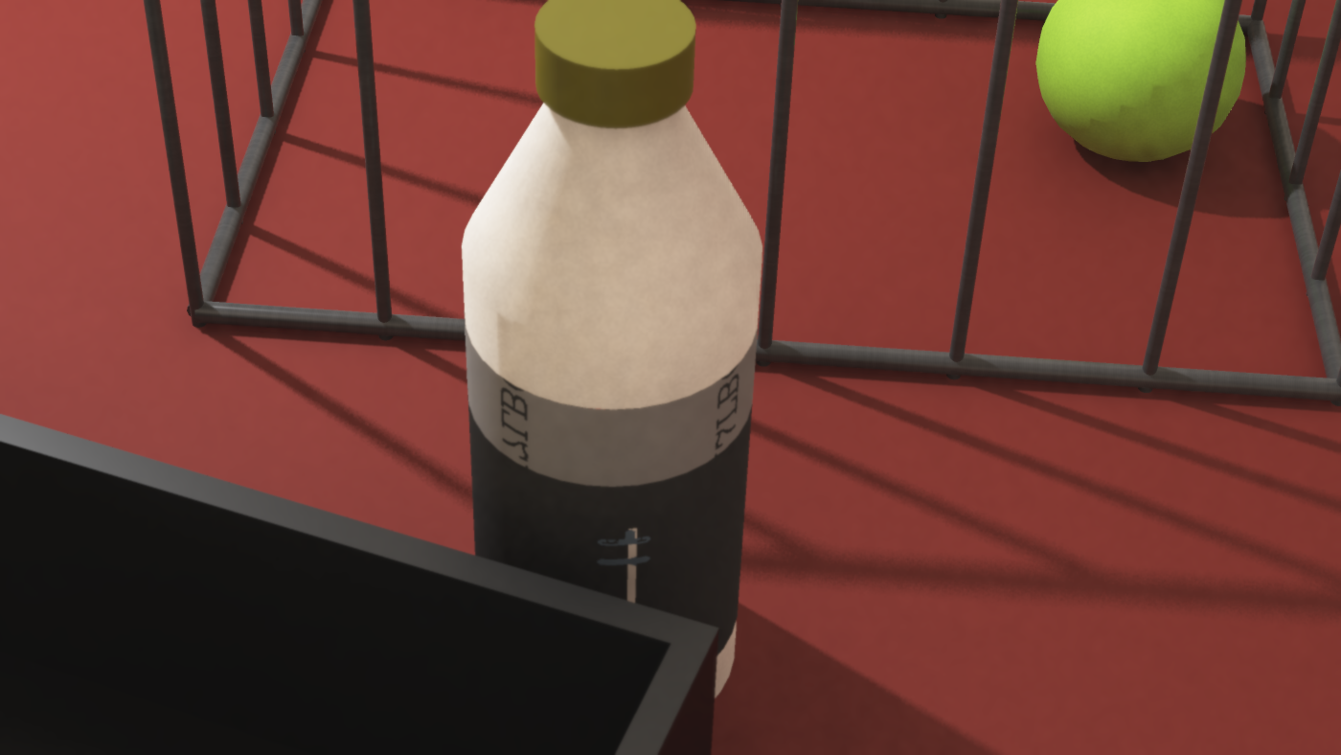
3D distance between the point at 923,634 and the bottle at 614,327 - 14.7 centimeters.
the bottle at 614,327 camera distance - 41.9 centimeters.
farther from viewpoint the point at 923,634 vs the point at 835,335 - The point at 835,335.
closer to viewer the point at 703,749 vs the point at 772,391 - The point at 703,749.
